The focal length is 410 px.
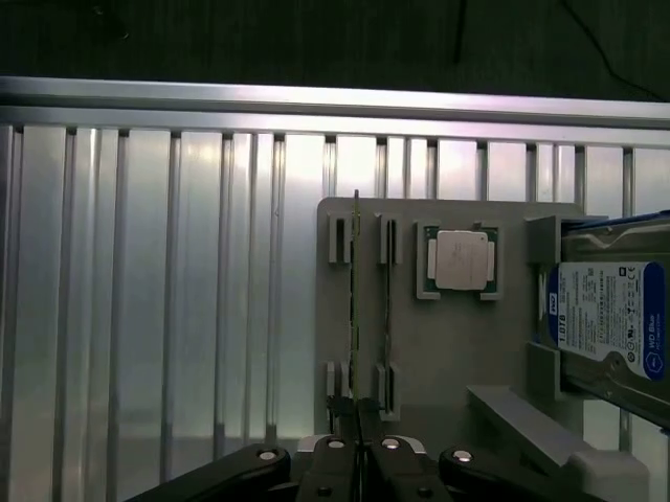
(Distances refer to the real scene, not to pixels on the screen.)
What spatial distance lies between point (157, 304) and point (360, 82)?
104.3cm

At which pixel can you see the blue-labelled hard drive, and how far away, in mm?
(608,324), 232 mm

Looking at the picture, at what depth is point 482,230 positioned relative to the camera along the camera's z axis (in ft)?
1.00

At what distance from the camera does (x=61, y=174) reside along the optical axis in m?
0.31

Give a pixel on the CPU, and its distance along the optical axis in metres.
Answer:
(461, 259), 0.297 metres

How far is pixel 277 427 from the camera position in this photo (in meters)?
0.31

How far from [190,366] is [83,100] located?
0.727 feet

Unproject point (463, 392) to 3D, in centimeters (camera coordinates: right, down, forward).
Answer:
(9.7, 10.3, 30.9)

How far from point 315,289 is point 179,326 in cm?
10.8

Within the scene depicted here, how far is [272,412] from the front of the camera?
1.025 ft

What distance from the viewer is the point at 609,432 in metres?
0.32

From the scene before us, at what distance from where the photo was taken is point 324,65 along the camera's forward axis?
1177 millimetres

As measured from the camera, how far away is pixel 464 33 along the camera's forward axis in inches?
47.53

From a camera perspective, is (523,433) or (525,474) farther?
(523,433)

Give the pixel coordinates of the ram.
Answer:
[356, 304]

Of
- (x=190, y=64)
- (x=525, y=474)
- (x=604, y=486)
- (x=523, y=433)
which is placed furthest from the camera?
(x=190, y=64)

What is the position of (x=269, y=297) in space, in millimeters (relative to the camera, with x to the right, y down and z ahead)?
(-49, 32, 315)

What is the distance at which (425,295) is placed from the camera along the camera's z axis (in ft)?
0.98

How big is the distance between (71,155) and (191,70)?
0.97 m

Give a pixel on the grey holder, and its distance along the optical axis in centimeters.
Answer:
(441,344), 30.8 centimeters

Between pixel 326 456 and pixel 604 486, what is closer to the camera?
pixel 326 456
